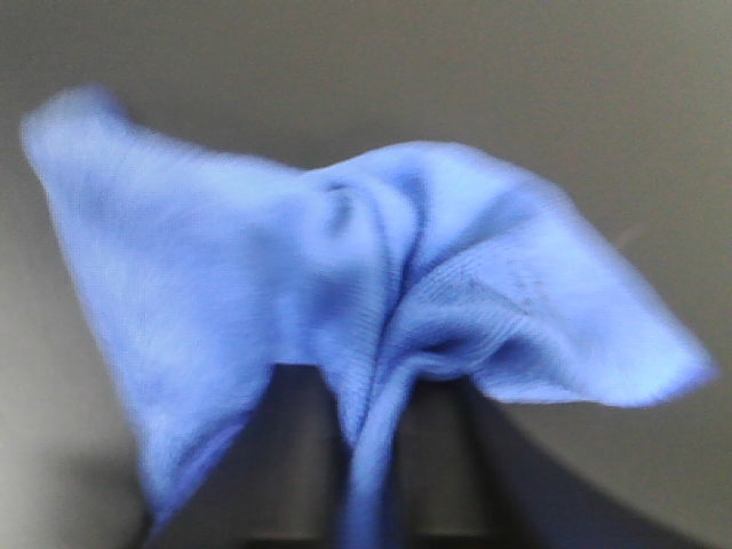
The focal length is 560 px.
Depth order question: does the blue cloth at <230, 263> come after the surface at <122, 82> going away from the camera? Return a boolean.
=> false
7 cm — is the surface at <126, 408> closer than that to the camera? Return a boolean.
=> false
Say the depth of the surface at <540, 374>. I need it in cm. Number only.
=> 13.6
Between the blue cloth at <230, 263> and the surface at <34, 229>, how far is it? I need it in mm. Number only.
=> 61
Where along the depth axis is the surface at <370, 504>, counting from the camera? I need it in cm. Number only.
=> 10.1
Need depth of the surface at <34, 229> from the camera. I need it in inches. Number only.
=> 5.9
